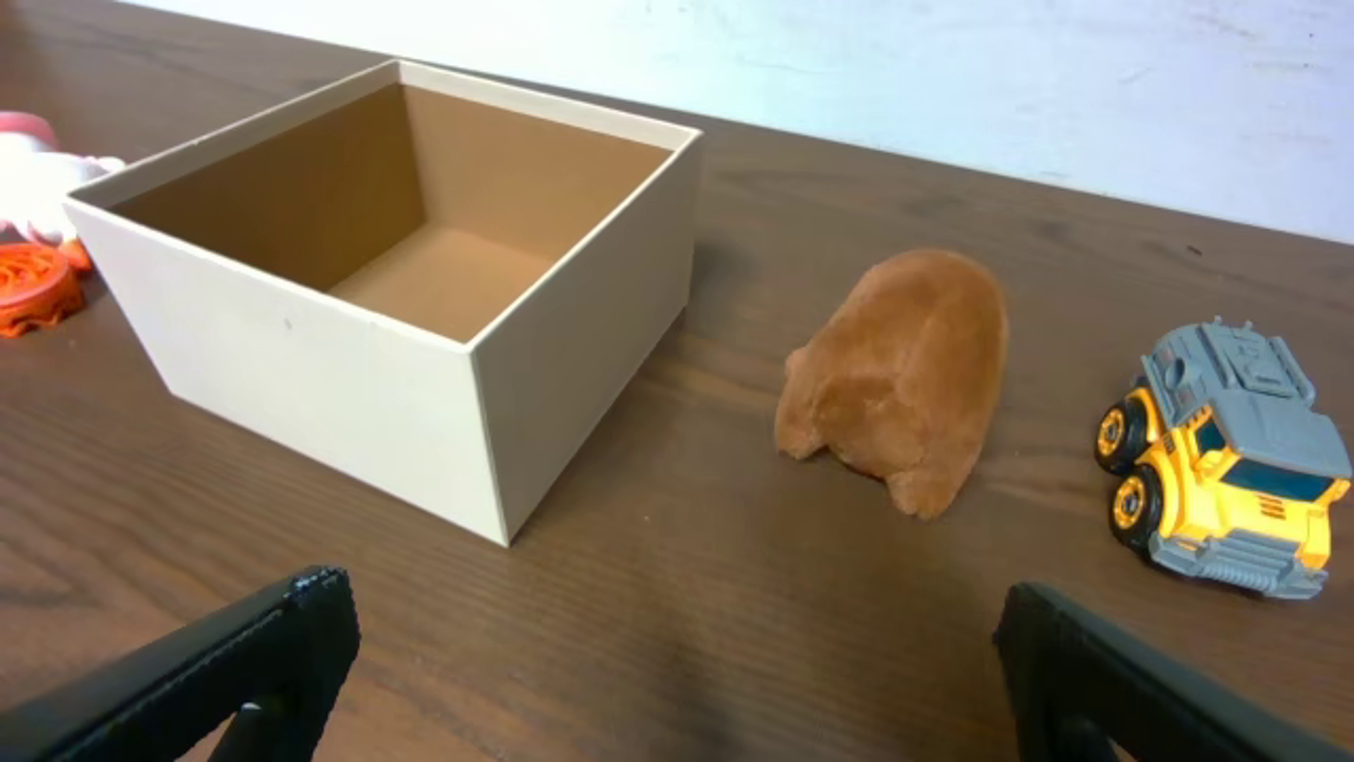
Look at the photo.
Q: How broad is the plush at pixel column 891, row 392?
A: approximately 7.6 cm
